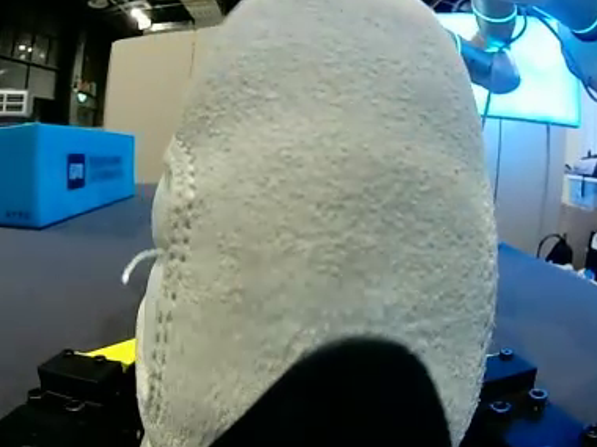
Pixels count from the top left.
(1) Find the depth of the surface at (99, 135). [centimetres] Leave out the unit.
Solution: 49.5
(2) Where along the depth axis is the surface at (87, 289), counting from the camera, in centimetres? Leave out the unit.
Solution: 20.6
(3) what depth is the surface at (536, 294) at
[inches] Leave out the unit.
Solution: 9.2
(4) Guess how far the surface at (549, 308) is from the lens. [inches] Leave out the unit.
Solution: 8.0
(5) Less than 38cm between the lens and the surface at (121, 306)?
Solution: yes
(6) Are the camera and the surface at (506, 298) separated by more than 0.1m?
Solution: yes
